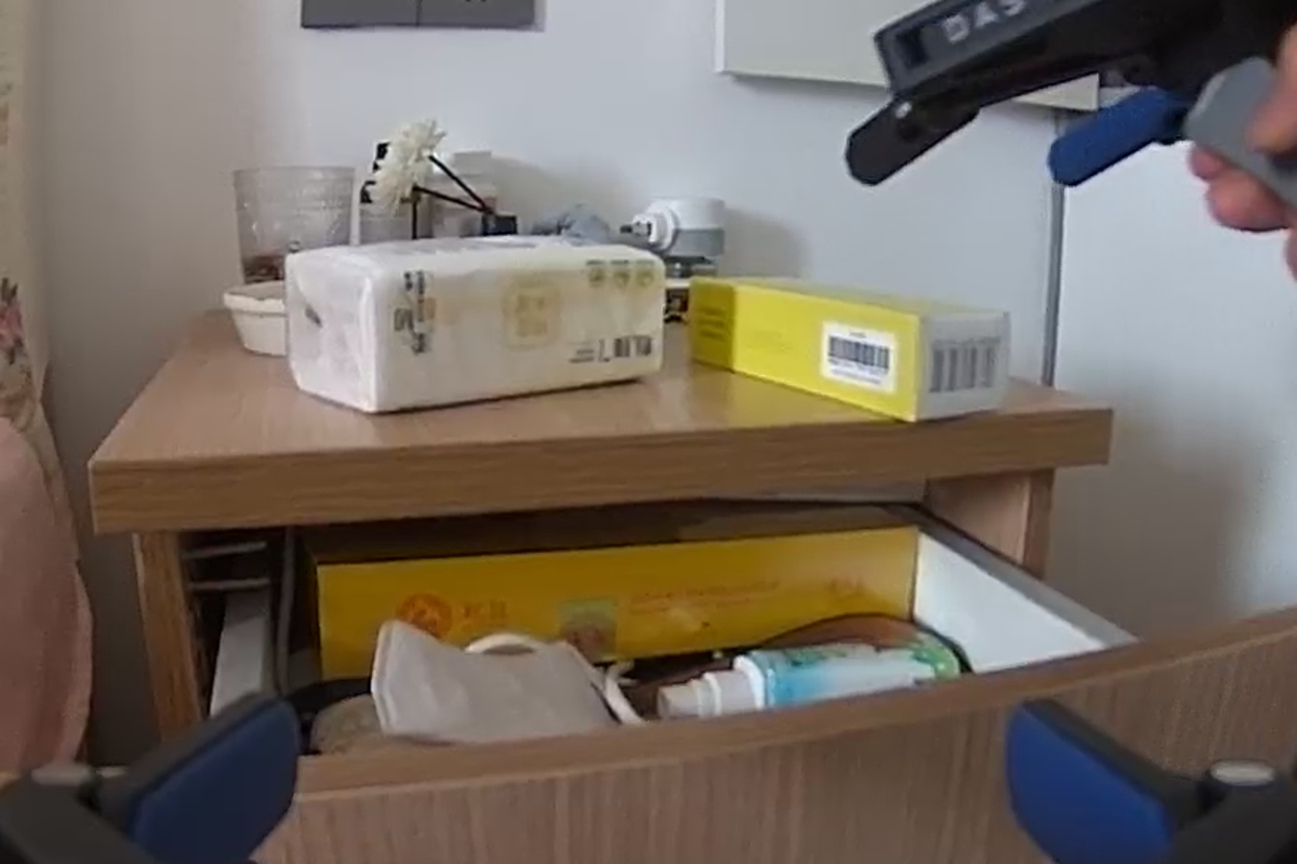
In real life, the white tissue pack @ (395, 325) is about 15.3cm long.
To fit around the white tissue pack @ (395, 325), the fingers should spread 6.1cm.
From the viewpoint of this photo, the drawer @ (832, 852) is 23.9cm away.
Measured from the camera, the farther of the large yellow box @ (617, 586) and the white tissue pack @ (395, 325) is the large yellow box.
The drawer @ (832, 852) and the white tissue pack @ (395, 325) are 24.1cm apart.
